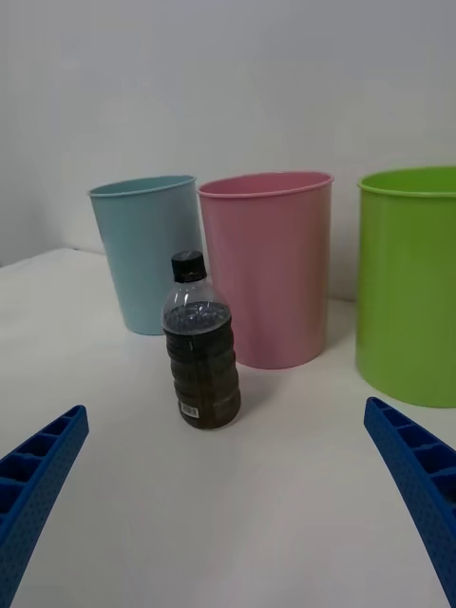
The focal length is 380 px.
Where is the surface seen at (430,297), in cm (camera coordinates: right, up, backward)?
(18.9, 0.8, -33.9)

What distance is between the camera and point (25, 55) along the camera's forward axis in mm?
856

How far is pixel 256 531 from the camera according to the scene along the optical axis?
29.1 cm

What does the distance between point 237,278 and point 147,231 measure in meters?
0.16

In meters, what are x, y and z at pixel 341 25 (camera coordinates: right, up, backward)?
(0.150, 0.361, -0.472)

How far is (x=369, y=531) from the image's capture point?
281 millimetres

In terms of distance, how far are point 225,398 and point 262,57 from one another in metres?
0.49

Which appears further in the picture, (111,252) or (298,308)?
(111,252)

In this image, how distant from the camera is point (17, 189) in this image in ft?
3.72

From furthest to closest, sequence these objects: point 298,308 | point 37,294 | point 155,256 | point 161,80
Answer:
point 37,294
point 161,80
point 155,256
point 298,308

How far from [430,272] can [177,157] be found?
541mm

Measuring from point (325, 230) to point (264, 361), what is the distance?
17.7 cm

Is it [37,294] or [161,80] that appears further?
[37,294]

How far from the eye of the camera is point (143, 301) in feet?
1.86

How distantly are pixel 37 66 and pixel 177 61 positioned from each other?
0.43 m

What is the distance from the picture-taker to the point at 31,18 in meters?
0.79

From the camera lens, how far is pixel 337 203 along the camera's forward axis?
573 mm

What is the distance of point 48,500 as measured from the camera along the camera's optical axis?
4.24 inches

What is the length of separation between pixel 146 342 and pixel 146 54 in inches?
20.28

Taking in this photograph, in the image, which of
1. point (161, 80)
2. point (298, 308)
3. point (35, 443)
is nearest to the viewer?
point (35, 443)

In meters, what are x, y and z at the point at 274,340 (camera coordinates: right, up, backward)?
(0.061, -0.041, -0.460)

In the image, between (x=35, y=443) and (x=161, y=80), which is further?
(x=161, y=80)

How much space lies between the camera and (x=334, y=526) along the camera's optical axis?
0.29 m
